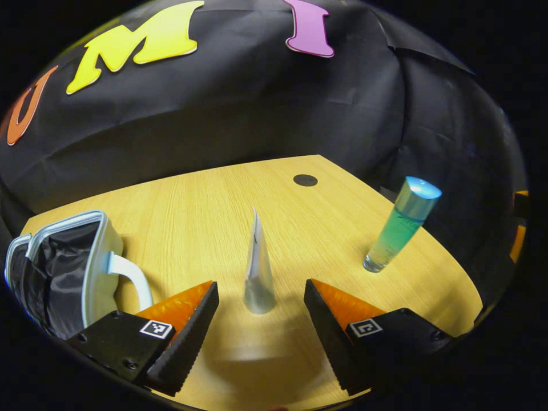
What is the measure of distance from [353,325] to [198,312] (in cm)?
9.2

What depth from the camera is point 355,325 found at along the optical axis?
0.066 metres

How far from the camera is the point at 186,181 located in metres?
0.363

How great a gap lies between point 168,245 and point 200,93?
1.092 feet

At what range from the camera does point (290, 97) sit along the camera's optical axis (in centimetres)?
35.8

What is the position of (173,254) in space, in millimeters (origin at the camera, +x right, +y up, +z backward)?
(-134, -75, -209)

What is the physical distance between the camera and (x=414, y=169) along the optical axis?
0.505m

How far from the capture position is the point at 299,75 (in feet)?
1.055

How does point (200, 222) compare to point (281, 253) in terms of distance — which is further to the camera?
point (200, 222)

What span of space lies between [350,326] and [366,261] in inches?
6.28

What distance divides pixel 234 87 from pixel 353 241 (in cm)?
40.0

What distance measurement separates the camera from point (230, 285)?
182mm

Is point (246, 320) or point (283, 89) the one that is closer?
point (246, 320)

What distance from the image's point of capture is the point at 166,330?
5.7 centimetres

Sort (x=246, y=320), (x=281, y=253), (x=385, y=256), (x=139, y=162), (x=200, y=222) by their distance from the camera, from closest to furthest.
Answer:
(x=246, y=320) < (x=385, y=256) < (x=281, y=253) < (x=200, y=222) < (x=139, y=162)

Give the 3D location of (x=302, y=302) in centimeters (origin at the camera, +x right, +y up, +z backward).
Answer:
(3.2, -11.9, -17.0)

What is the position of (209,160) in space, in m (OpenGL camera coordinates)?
(-0.153, 0.123, -0.403)

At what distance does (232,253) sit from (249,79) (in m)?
0.385

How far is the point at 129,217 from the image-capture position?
0.856 ft

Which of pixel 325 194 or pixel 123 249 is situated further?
pixel 325 194

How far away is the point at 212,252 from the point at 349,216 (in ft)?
0.738

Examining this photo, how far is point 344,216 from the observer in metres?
0.289

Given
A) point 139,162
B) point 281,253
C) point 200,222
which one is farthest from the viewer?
point 139,162
